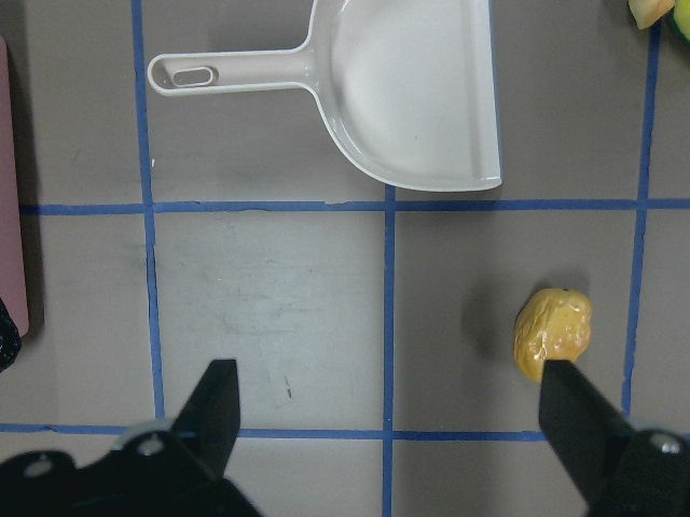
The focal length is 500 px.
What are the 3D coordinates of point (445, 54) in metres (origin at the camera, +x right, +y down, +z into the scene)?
(0.088, -0.186, 0.455)

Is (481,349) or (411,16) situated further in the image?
(481,349)

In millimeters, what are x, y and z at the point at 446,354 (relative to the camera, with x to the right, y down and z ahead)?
(96, 97, 495)

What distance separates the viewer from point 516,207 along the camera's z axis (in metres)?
0.485

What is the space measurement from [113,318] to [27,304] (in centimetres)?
8.7

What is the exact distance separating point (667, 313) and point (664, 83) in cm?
22.2

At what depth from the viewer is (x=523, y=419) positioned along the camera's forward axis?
19.50 inches

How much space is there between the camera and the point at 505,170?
0.486m

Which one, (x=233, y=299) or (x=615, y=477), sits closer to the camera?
(x=615, y=477)

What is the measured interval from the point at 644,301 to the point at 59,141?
60.0 cm

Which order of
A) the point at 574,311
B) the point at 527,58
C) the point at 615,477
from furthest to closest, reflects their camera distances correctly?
the point at 527,58
the point at 574,311
the point at 615,477

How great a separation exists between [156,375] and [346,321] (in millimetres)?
201

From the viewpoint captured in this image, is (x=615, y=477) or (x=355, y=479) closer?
(x=615, y=477)

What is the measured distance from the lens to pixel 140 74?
49.1cm

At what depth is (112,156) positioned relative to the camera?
50.2 cm

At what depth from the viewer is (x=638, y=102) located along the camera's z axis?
0.476 metres

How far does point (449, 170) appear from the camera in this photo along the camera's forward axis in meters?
0.463

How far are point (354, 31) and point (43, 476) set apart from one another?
435 millimetres

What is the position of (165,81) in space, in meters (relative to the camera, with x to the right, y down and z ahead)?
(-0.157, -0.150, 0.423)

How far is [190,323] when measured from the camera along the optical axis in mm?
506

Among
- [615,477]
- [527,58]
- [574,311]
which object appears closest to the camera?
[615,477]

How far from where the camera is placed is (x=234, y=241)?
1.651 ft

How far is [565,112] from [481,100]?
0.089m
